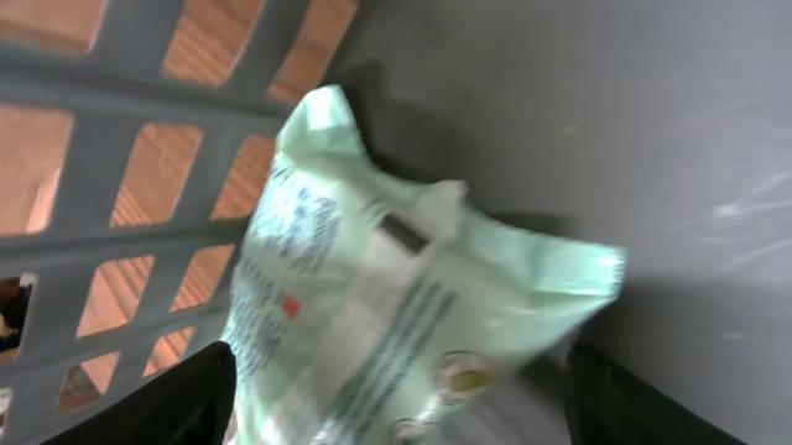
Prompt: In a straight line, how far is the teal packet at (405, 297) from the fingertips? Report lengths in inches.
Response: 0.9 inches

